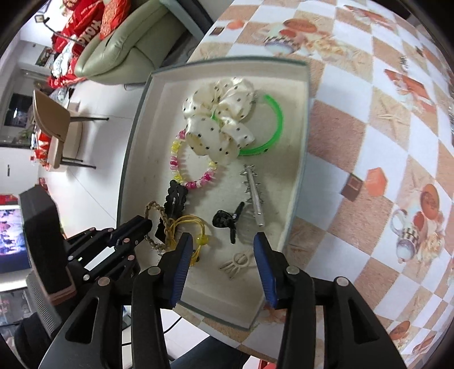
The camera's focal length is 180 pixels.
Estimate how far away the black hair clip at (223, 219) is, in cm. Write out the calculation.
Physical size ≈ 2.5 cm
Edges: (213, 217), (236, 222)
Size in pixels = √((236 − 213)² + (222 − 217)²) = 24 px
Distance = focal length × physical size / size in pixels = 180 × 2.5 / 24 = 18.8 cm
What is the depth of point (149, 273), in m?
0.07
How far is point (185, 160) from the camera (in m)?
0.21
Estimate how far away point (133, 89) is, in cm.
107.4
